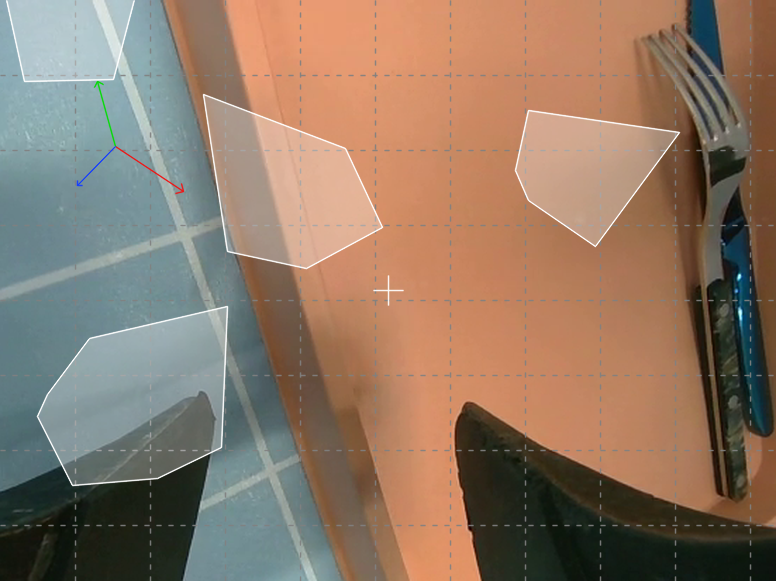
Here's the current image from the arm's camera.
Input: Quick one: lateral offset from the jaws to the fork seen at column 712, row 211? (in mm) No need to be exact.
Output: Right by 145 millimeters
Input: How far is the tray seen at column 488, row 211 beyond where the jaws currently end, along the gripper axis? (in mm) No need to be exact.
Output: ~71 millimeters
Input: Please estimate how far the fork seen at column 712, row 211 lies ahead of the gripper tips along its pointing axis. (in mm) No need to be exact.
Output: ~91 millimeters
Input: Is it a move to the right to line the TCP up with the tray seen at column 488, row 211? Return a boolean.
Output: True
